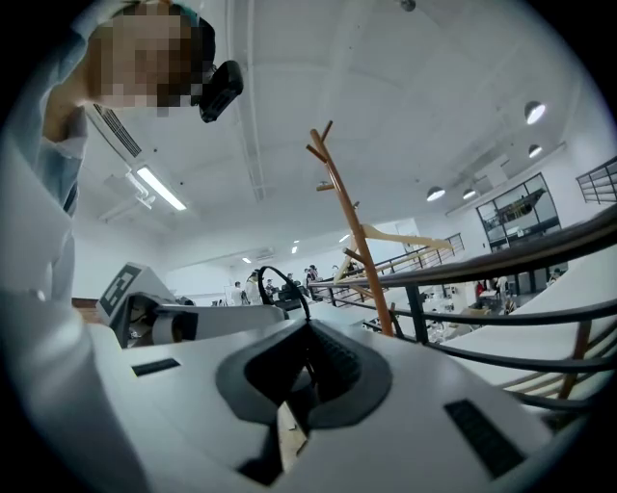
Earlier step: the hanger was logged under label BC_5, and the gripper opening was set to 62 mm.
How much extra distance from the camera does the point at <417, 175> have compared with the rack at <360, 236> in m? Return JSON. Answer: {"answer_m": 3.03}
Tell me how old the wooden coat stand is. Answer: The photo can't show how old the coat stand is, so I can't tell.
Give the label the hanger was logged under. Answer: The hanger was logged under label BC_5.
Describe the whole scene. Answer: This is a fisheye view of a large white room with lights on the ceiling and a dark railing along the right side. A wooden stand with a hanger on it rises near the middle, behind a pale surface and the dark gripper, and a person with a pixelated face is at the upper left. More people can be seen in the distance.
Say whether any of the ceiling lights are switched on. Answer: Yes, some of the ceiling lights are on.
